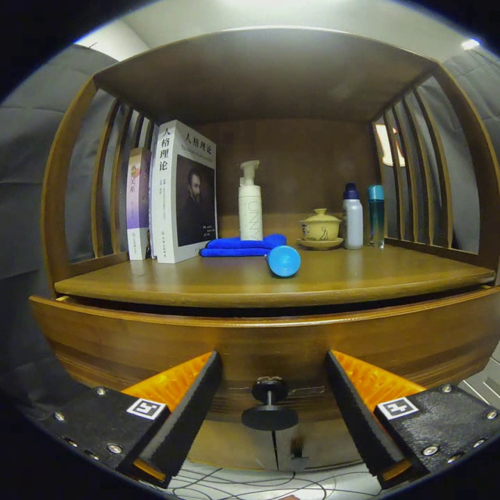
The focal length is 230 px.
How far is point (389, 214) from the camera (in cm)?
46.2
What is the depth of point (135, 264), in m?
0.322
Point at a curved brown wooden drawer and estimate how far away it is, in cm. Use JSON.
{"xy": [428, 339], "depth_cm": 14.2}
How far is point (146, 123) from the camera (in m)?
0.368
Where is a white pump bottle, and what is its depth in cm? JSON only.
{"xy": [249, 192], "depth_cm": 40.4}
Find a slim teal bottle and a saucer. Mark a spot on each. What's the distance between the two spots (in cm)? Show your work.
Slim teal bottle: at (376, 189), depth: about 40.8 cm
Saucer: at (320, 245), depth: about 40.1 cm
Gap across the image: about 18.1 cm
Depth gap = 40.8 - 40.1 = 0.7 cm
Distance = sqrt(gap across the image^2 + depth gap^2) = sqrt(18.1^2 + 0.7^2) = 18.1 cm
